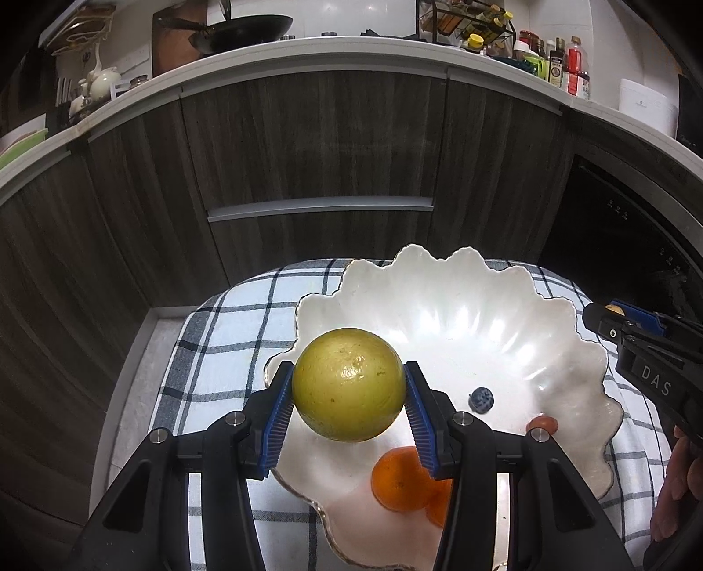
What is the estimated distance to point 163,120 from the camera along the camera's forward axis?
40.9cm

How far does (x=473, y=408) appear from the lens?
197 mm

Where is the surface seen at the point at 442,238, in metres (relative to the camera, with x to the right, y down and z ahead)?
(0.263, -0.170, 0.710)

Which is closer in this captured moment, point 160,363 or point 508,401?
point 508,401

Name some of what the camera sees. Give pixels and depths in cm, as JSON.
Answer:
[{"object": "white scalloped bowl", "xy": [483, 308], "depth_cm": 25.4}, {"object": "yellow-green citrus", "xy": [348, 384], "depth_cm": 8.7}]

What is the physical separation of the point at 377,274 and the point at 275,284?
13.4 centimetres

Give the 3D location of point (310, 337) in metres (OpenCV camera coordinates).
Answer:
(-0.029, 0.030, 0.203)

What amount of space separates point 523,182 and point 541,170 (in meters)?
0.075

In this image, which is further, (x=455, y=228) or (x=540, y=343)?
(x=455, y=228)

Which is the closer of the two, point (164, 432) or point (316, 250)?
point (164, 432)

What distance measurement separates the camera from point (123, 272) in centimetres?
66.4

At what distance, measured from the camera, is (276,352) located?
0.249 metres

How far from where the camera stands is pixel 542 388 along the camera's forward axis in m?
0.199

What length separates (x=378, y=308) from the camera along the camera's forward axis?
0.251 m

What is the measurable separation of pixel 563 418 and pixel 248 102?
0.708 meters

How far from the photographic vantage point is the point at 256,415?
75mm

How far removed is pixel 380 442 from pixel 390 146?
22.44 inches

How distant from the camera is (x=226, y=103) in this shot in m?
0.421
